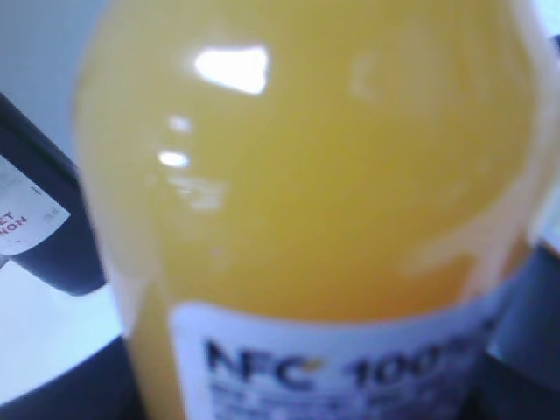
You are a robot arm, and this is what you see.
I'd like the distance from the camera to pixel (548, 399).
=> About 6.5cm.
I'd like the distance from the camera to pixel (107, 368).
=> About 7.5cm.
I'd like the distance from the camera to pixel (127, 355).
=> About 8.0cm.
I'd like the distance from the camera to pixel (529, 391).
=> About 7.0cm.
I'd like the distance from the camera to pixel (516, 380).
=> About 7.1cm.
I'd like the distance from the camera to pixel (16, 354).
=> About 25.3cm.
